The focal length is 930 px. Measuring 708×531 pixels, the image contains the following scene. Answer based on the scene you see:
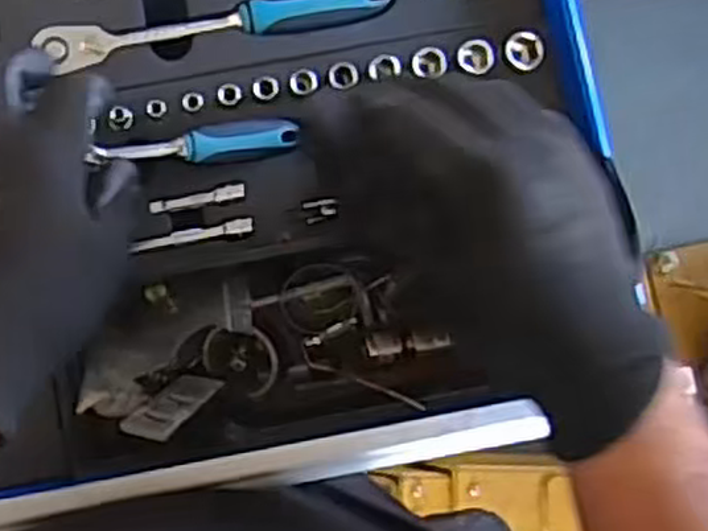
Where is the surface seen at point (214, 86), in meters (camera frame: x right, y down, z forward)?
(-0.072, -0.092, 0.468)

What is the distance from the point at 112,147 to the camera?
0.448 meters

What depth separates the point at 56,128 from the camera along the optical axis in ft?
1.177

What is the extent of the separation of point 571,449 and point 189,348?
8.06 inches

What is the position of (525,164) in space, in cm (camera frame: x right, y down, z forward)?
(6.4, -4.0, 36.9)

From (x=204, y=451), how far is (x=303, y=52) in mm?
208

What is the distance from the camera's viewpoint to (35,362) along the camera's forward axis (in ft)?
1.181

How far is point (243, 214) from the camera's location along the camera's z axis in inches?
18.66

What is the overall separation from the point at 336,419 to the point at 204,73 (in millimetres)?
187

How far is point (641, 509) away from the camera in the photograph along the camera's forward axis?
37.6cm

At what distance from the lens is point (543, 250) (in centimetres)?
37.2

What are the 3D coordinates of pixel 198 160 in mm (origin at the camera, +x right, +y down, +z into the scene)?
(-79, -53, 463)

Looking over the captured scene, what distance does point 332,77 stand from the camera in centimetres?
47.8

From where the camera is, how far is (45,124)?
0.356 m

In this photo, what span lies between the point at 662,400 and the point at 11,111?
11.12 inches

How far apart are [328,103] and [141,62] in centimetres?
12.9

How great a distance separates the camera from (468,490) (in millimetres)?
1283

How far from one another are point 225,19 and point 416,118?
15.2 cm
